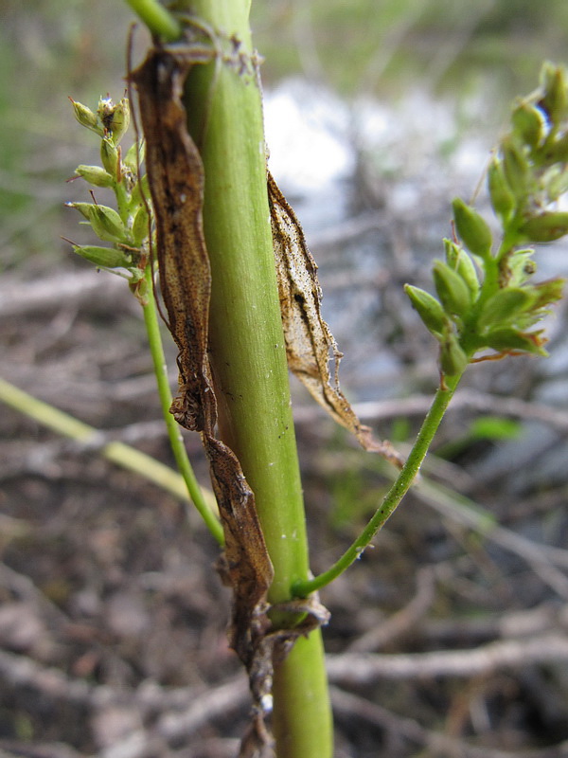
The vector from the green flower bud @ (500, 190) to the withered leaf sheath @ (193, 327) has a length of 1.3 in.
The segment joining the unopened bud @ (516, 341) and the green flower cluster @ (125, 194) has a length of 1.8 in.
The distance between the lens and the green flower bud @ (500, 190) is 2.4 in.
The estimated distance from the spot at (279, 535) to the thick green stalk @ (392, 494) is 0.8 in.
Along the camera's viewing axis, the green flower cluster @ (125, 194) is 3.1 in out.
